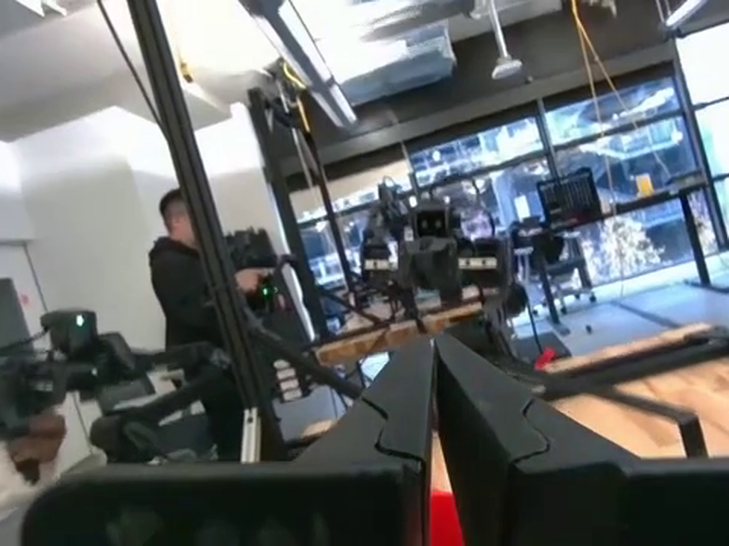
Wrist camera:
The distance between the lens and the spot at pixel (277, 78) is 434.8 centimeters.
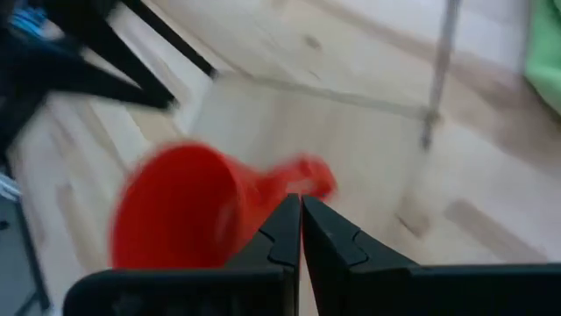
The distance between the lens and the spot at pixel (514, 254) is 18.8 centimeters.
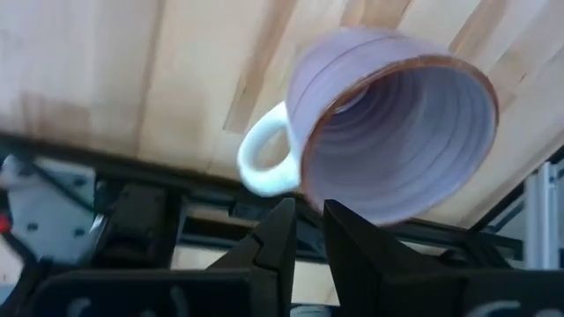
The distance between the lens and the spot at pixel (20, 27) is 15.7 centimeters.
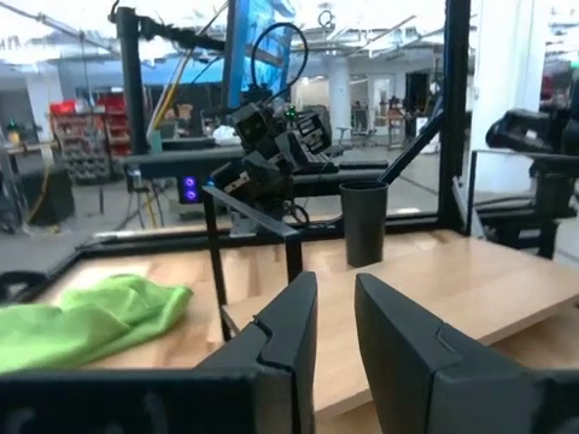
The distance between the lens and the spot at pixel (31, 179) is 376.0 centimeters.
